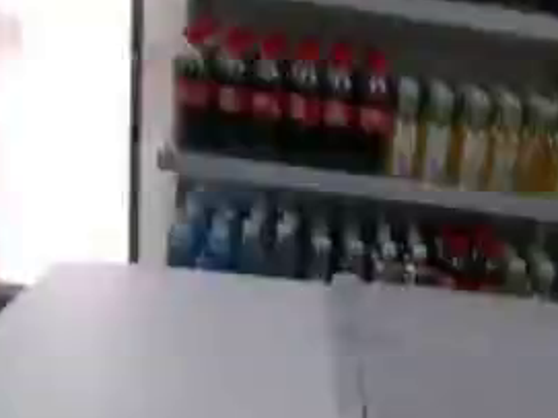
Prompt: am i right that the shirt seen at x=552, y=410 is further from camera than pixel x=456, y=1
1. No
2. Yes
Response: 1

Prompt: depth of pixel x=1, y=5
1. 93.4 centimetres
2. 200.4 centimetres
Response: 2

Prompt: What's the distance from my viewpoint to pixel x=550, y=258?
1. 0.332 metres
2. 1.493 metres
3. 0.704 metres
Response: 2

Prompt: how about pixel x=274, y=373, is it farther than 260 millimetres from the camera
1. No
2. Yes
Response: 2

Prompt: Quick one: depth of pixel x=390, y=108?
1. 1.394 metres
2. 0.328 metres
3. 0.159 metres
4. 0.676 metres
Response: 1

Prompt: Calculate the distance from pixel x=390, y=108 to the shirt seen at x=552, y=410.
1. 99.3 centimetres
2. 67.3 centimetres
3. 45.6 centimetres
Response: 1

